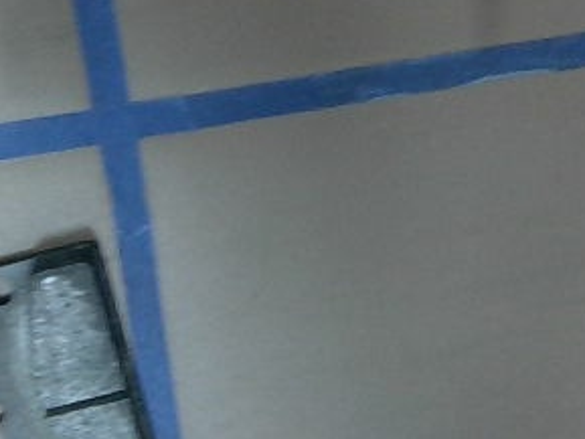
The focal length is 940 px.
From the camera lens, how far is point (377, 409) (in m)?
0.298

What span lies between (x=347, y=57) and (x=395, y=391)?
109 mm

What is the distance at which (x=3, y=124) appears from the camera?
0.237 meters

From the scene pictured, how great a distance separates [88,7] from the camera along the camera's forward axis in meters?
0.229

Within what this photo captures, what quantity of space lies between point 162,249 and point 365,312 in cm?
6.4

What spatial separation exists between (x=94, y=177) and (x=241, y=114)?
0.140 ft

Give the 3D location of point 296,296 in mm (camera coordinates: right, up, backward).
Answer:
(1, -22, -275)

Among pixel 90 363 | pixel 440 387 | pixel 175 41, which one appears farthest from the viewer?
pixel 440 387

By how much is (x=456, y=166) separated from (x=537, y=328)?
64mm

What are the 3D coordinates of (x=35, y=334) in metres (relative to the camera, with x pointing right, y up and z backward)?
(-0.070, -0.031, -0.254)

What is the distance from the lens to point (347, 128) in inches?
10.05

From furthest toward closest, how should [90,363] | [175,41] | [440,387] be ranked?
[440,387]
[90,363]
[175,41]

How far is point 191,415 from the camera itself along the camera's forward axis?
0.286 metres

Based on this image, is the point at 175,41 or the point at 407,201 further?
the point at 407,201

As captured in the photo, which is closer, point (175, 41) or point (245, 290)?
point (175, 41)

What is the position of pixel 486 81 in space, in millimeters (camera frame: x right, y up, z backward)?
(53, 38, -257)

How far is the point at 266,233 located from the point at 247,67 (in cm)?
4.9

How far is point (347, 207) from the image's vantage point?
0.872 feet

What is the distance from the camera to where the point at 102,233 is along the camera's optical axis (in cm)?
25.5

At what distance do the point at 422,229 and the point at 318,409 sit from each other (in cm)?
6.6

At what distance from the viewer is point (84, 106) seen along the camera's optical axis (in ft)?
0.785

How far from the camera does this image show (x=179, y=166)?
0.251m

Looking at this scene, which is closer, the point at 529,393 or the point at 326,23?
the point at 326,23
